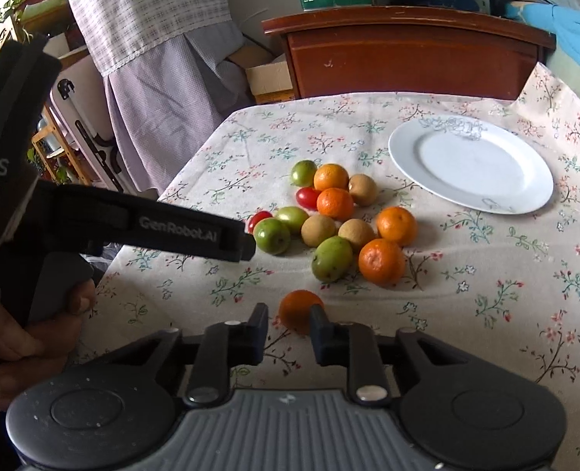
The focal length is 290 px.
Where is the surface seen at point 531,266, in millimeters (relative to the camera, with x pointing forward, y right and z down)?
(170, 197, 23)

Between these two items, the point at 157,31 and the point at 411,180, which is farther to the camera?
the point at 157,31

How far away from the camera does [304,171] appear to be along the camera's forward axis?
0.287 m

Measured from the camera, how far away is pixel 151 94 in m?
0.545

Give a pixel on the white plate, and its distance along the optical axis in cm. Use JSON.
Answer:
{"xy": [529, 208], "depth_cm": 19.5}

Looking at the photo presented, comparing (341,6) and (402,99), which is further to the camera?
(402,99)

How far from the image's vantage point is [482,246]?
0.198 metres

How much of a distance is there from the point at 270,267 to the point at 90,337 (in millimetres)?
186

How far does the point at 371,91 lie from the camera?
16.87 inches

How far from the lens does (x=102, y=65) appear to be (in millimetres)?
501

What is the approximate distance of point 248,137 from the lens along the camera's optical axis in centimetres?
42.1

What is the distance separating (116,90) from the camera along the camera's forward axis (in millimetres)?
532

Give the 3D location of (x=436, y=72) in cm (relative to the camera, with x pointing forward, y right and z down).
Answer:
(36.3, 23.6, -26.3)

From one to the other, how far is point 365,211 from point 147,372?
8.90 inches

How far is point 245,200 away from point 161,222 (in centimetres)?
20.5

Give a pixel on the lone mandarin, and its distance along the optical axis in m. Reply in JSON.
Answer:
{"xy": [299, 310], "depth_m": 0.167}

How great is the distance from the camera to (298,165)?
0.292 m

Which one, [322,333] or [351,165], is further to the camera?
[351,165]

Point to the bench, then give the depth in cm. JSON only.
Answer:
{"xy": [483, 292], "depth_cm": 17.0}

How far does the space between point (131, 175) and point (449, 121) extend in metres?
0.778
